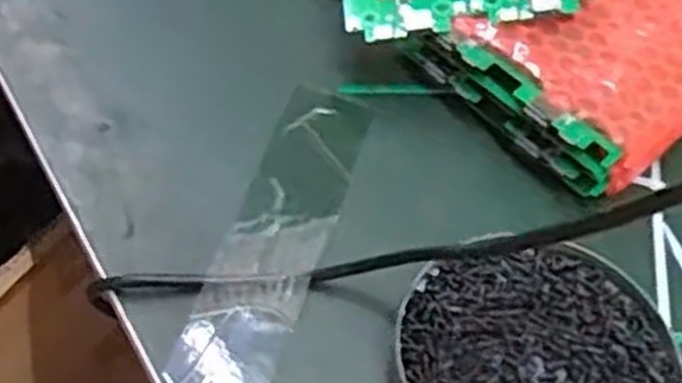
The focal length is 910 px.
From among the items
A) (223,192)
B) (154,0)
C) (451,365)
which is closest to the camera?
(451,365)

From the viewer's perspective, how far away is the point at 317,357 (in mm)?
391

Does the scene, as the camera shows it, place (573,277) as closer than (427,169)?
Yes

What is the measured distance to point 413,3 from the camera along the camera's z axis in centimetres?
46.0

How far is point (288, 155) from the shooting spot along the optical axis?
1.482ft

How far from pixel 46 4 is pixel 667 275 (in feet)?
1.122

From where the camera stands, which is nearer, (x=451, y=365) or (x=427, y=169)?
(x=451, y=365)

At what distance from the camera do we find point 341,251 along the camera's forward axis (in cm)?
42.2

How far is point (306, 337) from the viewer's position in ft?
1.298

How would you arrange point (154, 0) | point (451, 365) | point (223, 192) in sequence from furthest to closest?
point (154, 0) → point (223, 192) → point (451, 365)

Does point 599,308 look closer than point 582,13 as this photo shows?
Yes

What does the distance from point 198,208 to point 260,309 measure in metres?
0.063

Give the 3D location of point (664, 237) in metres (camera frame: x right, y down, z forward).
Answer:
(0.146, 0.021, 0.442)

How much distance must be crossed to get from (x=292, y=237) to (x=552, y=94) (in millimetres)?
137

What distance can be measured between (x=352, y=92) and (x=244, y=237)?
0.103 metres

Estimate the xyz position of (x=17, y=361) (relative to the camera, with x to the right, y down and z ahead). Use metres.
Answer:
(-0.214, 0.113, 0.579)

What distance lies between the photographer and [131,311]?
0.400 metres

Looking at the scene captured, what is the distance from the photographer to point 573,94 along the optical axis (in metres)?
0.438

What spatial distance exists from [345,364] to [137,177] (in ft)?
0.454

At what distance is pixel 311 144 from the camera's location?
0.457m

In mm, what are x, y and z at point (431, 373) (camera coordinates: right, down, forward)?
(36, 74, 378)

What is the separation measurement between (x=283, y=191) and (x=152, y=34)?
0.413 ft

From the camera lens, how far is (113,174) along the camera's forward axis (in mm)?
438
